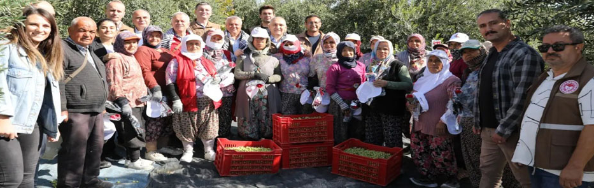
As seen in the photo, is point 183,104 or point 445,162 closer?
point 445,162

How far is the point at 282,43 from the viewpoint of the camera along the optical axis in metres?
5.58

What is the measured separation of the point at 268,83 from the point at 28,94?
320 centimetres

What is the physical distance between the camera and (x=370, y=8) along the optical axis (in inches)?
335

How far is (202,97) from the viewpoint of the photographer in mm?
5144

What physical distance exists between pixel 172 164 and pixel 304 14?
309 inches

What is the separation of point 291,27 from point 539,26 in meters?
9.68

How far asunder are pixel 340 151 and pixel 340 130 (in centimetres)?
80

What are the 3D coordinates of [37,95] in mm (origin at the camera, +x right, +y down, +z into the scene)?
(-1750, 13, 2778)

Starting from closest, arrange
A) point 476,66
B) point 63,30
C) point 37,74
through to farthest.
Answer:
point 37,74, point 476,66, point 63,30

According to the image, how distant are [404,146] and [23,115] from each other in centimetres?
479

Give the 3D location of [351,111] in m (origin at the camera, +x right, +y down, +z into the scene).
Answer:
(0.70, 0.22, 5.24)

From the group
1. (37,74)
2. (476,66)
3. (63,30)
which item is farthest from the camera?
(63,30)

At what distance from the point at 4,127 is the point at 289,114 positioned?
3.54m

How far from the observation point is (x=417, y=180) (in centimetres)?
450

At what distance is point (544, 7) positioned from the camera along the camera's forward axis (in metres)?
2.85

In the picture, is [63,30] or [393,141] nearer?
[393,141]

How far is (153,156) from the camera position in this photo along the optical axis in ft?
16.7

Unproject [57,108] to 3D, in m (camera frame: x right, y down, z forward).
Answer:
(-1.76, 0.10, 3.03)

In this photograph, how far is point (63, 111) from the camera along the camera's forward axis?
11.1 ft

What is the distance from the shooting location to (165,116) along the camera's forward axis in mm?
4903

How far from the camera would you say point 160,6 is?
816 cm

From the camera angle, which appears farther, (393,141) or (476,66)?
(393,141)
